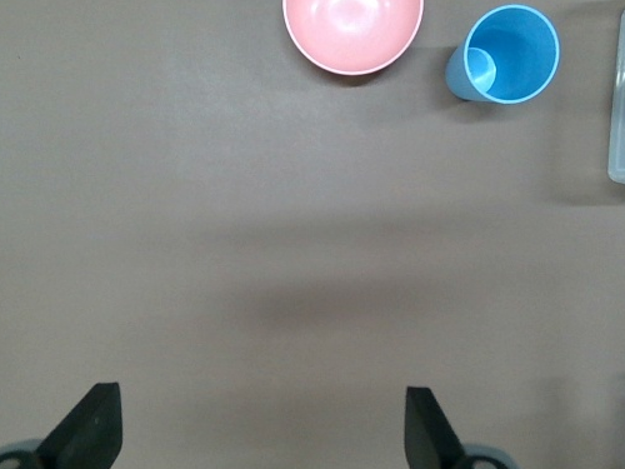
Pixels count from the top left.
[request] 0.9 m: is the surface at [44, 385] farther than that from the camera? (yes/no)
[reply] No.
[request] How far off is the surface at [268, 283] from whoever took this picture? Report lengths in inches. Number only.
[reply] 21.9
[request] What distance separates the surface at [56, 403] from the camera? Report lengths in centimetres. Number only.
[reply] 57.9
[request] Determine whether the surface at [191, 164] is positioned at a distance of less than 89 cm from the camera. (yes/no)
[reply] Yes.
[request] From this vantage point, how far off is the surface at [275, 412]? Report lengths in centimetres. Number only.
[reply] 58.4
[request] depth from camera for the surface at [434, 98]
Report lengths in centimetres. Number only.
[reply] 52.6
